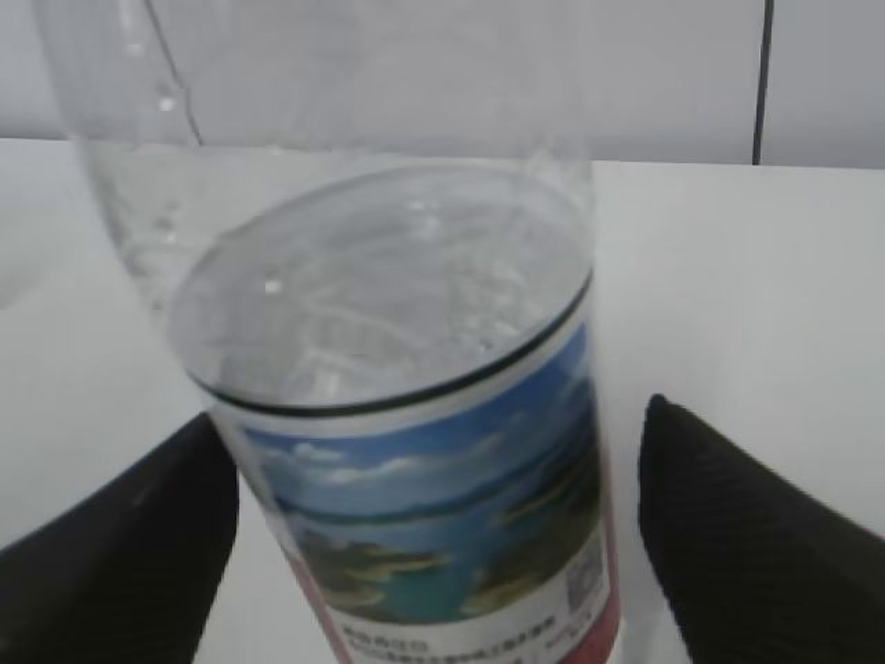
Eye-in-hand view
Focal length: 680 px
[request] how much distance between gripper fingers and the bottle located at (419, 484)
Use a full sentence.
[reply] The bottle located at (419, 484) sits 3.7 cm from the gripper's fingertips.
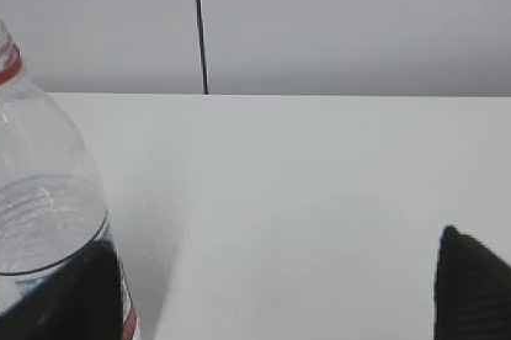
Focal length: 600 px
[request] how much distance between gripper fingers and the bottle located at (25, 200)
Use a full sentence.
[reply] The bottle located at (25, 200) sits 16.4 cm from the gripper's fingertips.
